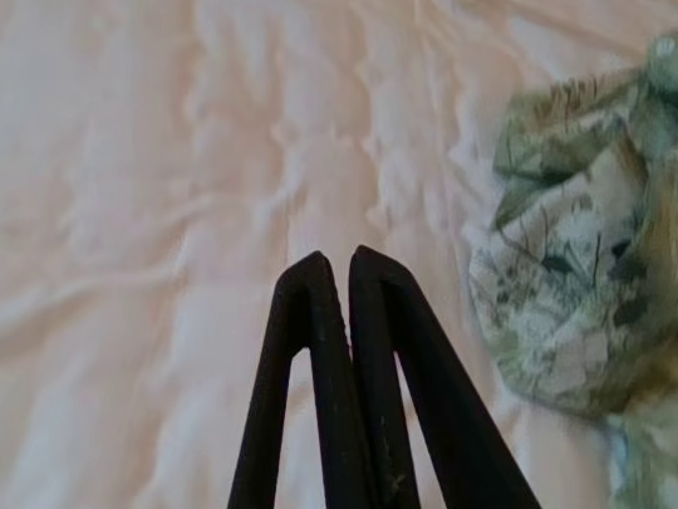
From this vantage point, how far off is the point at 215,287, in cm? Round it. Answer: Approximately 45 centimeters.
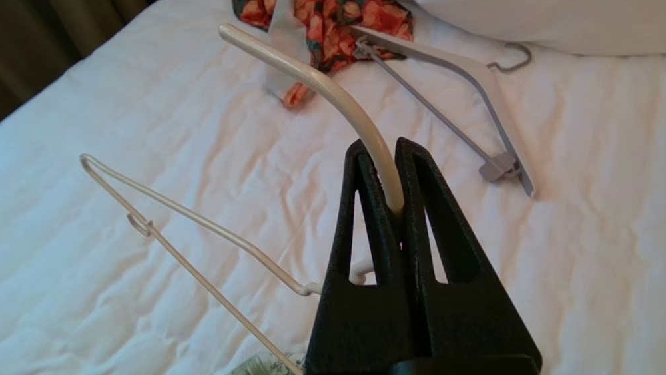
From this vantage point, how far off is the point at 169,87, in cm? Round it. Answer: Approximately 75 centimeters.
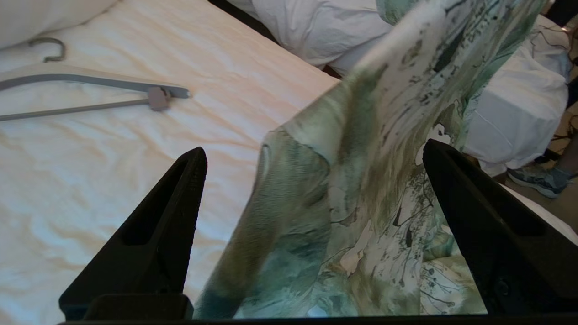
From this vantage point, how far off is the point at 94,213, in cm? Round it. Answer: Approximately 39 centimeters.
